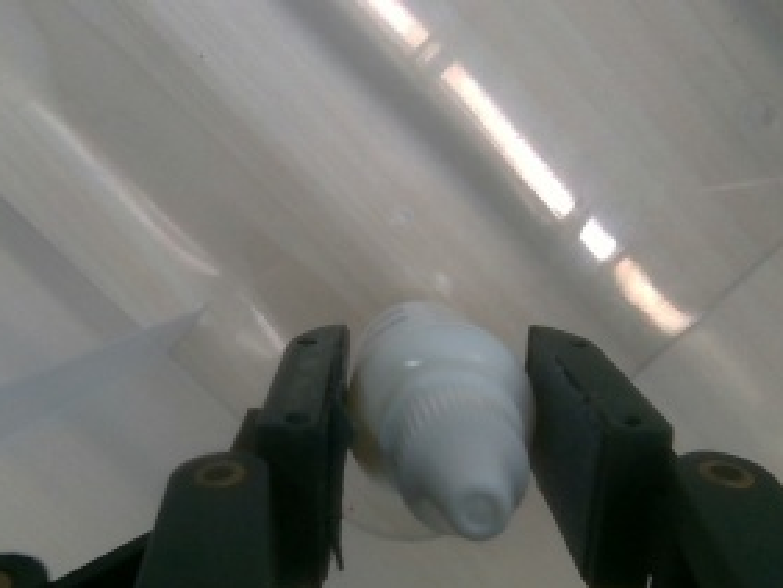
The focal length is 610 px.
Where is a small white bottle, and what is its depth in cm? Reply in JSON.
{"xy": [440, 392], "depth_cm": 8.0}
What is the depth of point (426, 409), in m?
0.079
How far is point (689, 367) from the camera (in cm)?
16.3
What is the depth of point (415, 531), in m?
0.174
